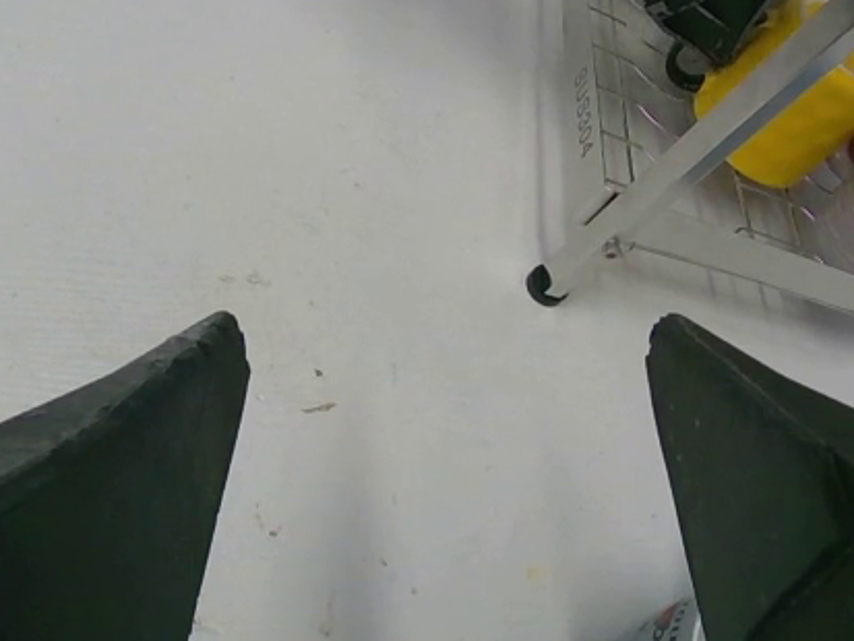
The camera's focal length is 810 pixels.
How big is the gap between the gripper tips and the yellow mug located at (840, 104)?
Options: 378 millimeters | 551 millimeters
378 millimeters
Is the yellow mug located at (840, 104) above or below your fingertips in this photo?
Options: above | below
above
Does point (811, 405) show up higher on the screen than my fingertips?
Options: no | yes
no
